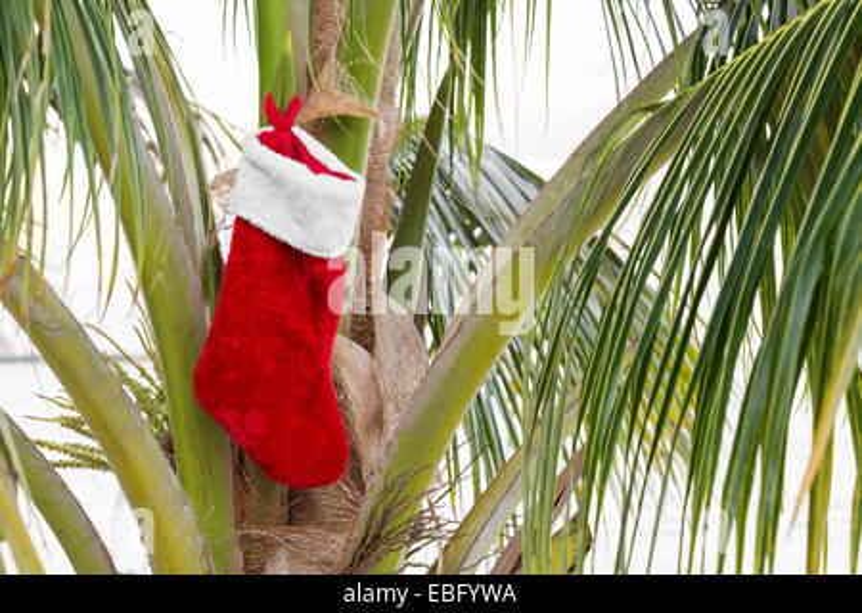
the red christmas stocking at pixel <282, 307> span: 43.0 cm
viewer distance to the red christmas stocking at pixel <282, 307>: 154.5 cm
